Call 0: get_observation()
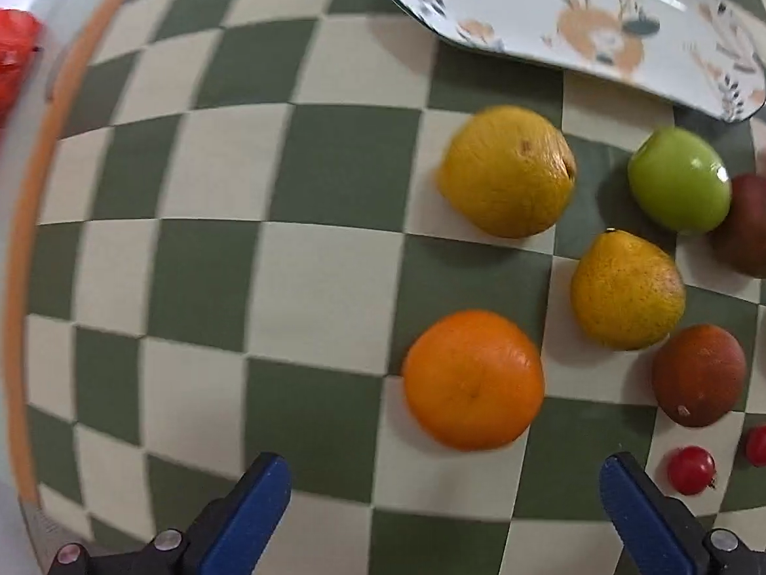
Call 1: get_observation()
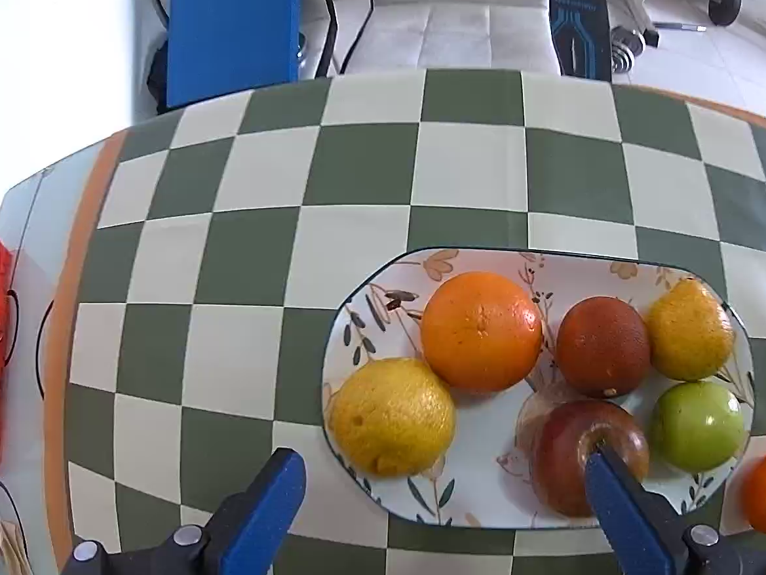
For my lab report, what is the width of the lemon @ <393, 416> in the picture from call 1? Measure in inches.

2.5 in

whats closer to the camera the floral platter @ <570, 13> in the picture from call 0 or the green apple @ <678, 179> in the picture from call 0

The green apple

